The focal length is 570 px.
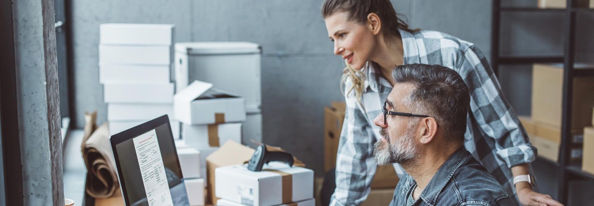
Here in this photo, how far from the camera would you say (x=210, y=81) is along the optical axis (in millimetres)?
2896

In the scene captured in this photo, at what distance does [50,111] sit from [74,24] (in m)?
2.26

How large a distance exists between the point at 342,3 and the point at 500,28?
2.46 meters

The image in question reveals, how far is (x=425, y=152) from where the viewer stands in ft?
4.71

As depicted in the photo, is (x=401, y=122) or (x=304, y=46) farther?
(x=304, y=46)

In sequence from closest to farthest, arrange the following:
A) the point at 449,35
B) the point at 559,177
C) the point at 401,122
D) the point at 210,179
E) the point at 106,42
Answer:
the point at 401,122 → the point at 449,35 → the point at 210,179 → the point at 106,42 → the point at 559,177

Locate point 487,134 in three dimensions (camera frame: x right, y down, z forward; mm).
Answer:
(616, 104, 1846)

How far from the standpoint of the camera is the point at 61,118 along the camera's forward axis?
3189 millimetres

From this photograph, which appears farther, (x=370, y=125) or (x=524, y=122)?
(x=524, y=122)

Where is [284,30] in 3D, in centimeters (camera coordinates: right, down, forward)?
(-8, -45, 352)

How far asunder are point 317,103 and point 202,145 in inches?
49.6

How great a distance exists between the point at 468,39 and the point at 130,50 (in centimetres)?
221

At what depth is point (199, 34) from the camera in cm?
340

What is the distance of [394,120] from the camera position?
1.46 metres

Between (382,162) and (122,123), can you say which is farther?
(122,123)

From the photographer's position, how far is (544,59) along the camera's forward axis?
3.91m

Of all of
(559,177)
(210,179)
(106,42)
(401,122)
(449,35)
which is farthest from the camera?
(559,177)

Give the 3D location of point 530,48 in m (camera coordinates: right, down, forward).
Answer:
(1.61, -0.38, 3.93)

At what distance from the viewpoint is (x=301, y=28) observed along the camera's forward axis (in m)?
3.54

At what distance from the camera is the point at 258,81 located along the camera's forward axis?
2.96m

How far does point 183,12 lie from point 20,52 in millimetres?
2310

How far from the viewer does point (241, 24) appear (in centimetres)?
346

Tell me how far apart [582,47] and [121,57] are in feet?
10.1
